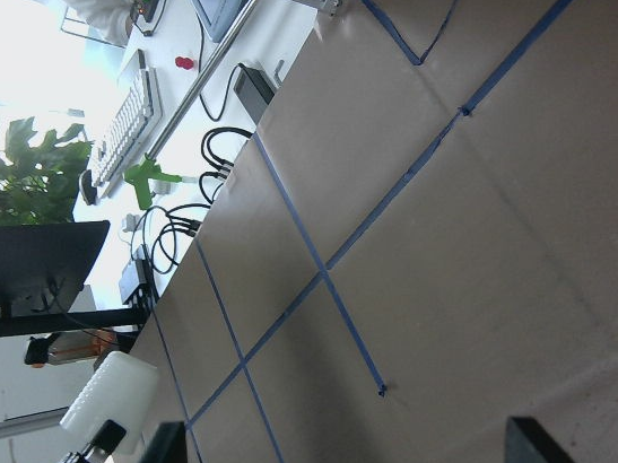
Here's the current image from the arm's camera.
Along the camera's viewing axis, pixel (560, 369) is 16.1 inches out.
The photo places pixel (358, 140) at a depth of 22.8 inches.
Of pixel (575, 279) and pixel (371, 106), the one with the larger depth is pixel (371, 106).
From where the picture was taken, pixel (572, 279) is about 15.9 inches away.
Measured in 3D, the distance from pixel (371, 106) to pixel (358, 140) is 1.5 inches.
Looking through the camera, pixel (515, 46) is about 17.2 inches away.
